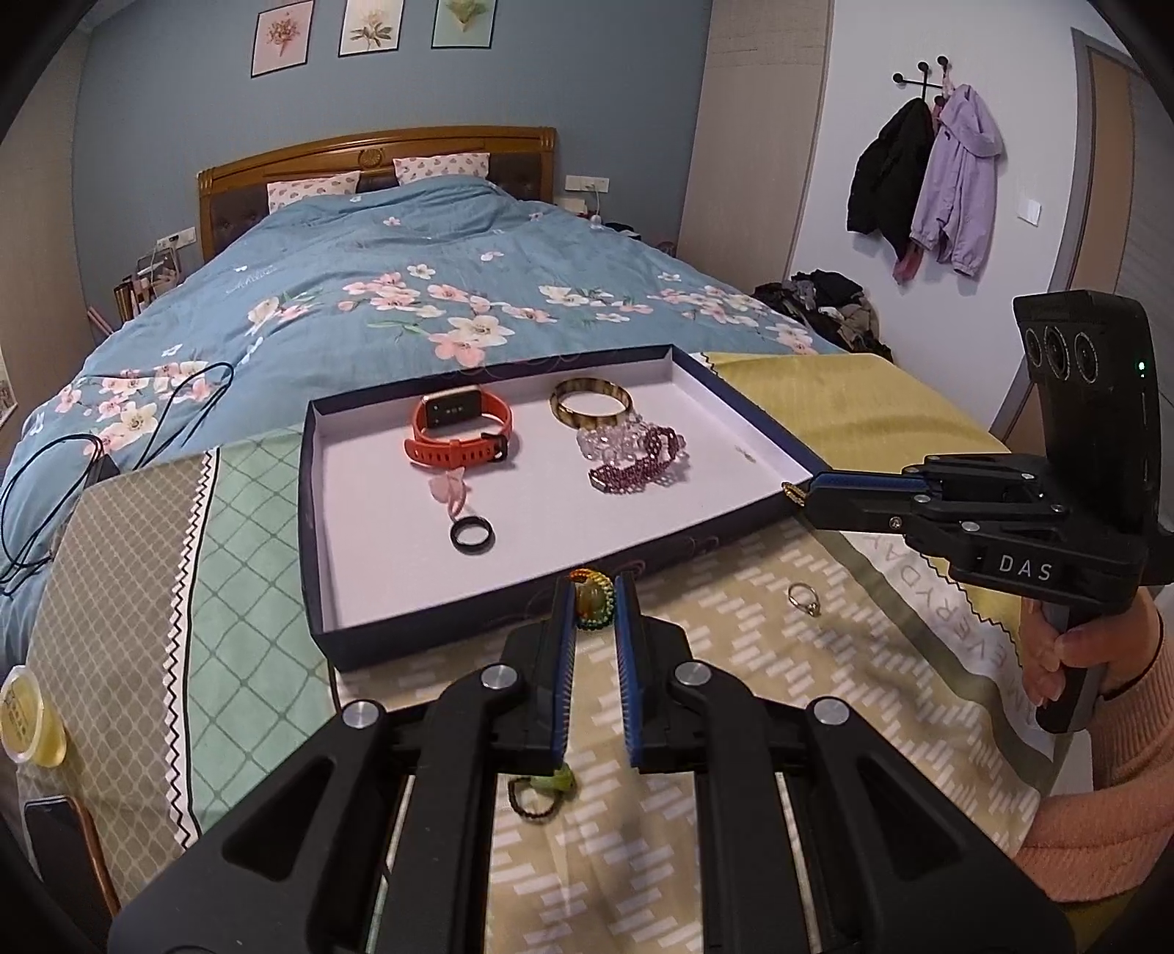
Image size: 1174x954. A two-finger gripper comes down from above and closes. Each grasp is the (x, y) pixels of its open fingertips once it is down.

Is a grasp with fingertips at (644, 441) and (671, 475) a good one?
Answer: Yes

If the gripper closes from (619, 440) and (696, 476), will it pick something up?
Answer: Yes

